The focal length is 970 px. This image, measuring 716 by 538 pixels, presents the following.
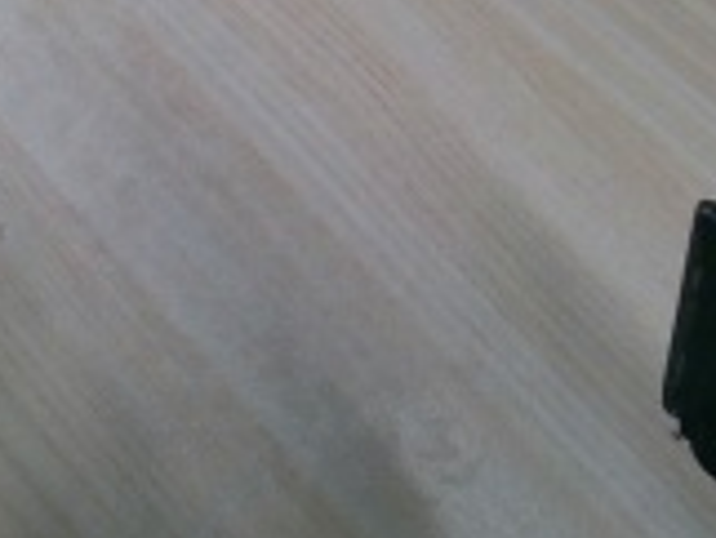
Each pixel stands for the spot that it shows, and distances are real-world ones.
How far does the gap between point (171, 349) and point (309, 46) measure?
2.14 inches

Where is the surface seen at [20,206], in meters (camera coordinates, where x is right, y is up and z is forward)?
(-0.046, 0.008, 0.127)

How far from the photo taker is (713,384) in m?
0.098

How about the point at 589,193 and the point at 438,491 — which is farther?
the point at 589,193

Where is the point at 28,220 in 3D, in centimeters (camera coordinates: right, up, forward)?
(-4.5, 0.6, 12.6)

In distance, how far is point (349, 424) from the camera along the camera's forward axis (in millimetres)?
131

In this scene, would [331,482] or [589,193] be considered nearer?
[331,482]

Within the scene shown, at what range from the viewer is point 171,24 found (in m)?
0.144

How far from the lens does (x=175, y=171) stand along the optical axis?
0.136 meters

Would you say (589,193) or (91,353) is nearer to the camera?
(91,353)

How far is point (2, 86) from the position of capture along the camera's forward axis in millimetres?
132

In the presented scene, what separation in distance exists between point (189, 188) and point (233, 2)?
34 mm

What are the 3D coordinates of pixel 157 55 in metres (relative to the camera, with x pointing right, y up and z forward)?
(-0.030, 0.032, 0.142)

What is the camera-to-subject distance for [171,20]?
5.69 inches

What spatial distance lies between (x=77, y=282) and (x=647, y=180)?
9.1 cm

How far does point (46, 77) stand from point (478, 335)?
7.2 centimetres

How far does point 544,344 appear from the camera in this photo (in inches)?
5.68

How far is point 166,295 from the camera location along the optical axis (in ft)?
0.423

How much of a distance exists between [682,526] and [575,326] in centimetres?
2.9

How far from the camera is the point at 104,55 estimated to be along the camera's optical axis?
13.9 cm

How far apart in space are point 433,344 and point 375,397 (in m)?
0.012
